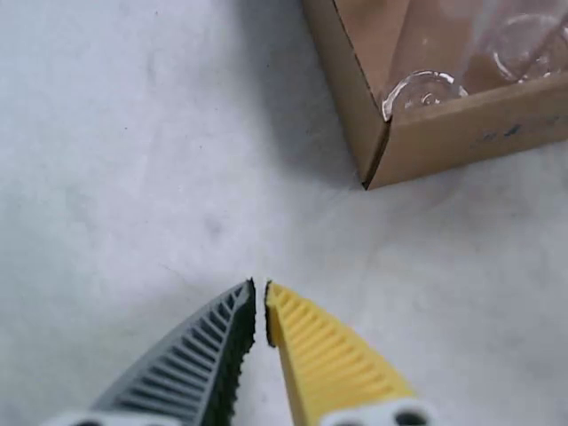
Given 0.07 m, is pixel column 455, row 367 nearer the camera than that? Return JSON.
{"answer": false}

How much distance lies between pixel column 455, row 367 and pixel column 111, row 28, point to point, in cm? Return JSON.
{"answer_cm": 25.1}

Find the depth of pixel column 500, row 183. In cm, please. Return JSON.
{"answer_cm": 18.8}

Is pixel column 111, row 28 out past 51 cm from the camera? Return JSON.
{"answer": false}

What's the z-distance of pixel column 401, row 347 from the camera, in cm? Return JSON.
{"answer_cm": 17.5}

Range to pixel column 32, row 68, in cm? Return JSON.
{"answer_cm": 22.9}

